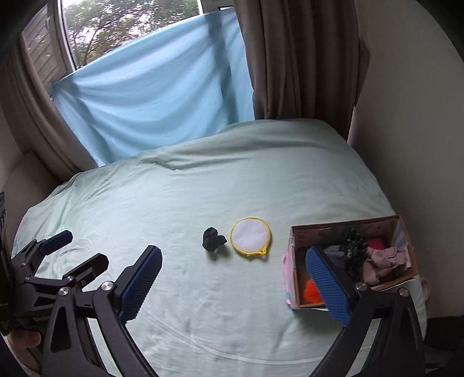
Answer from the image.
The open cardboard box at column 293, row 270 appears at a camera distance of 27.8 cm.
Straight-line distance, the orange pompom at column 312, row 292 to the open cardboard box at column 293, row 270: 5.8 cm.
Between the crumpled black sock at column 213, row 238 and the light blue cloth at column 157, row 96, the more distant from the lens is the light blue cloth.
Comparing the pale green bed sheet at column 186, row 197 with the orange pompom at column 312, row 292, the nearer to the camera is the orange pompom.
